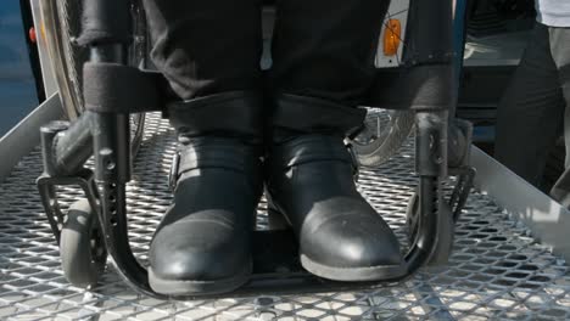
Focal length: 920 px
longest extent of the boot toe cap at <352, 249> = 0.106 m
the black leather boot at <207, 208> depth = 1.019 m
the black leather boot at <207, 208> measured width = 0.090 m
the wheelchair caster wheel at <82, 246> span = 0.104 m
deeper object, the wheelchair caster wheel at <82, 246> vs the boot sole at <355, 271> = the wheelchair caster wheel
